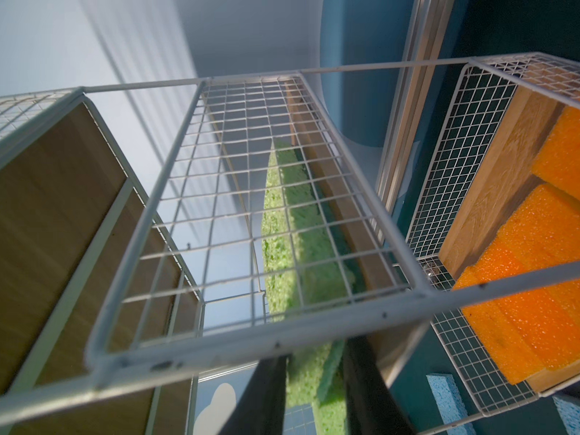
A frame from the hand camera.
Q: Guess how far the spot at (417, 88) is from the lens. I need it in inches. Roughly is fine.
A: 11 in
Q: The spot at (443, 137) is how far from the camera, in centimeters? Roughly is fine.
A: 26 cm
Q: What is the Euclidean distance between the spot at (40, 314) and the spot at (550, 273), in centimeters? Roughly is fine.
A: 22 cm
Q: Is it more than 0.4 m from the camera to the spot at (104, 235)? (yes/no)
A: no
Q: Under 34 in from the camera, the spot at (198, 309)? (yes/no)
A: yes
